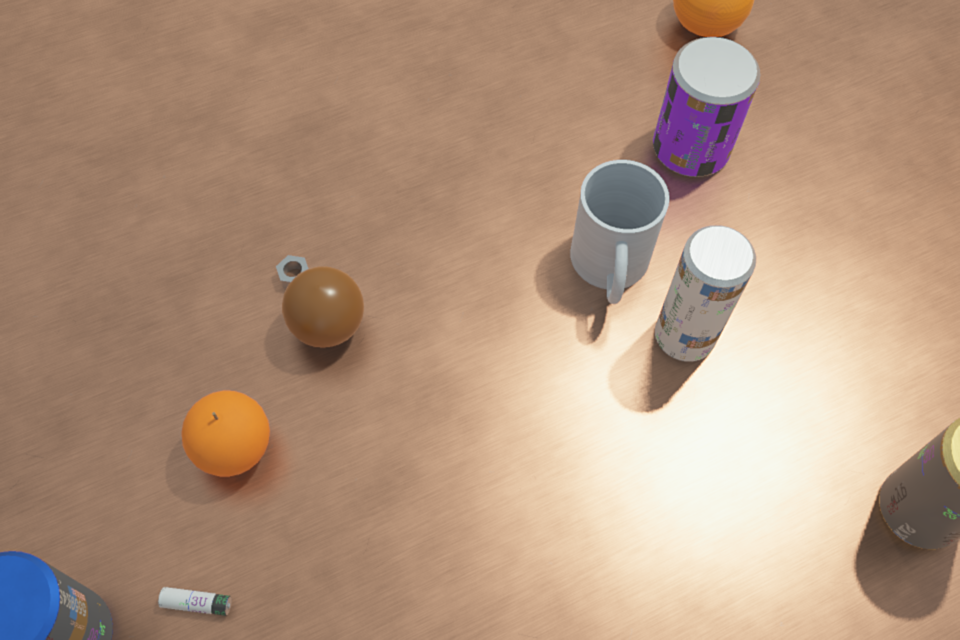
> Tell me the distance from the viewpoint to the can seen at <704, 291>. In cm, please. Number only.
70.0
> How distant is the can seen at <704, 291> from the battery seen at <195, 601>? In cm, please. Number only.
43.4
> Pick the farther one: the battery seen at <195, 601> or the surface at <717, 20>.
surface at <717, 20>
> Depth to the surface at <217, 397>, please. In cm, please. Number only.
72.6
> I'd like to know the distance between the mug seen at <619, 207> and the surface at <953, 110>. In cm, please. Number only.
36.6
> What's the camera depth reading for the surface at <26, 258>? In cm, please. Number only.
84.6
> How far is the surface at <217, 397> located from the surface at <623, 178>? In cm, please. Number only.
37.4
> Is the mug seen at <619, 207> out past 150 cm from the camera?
no
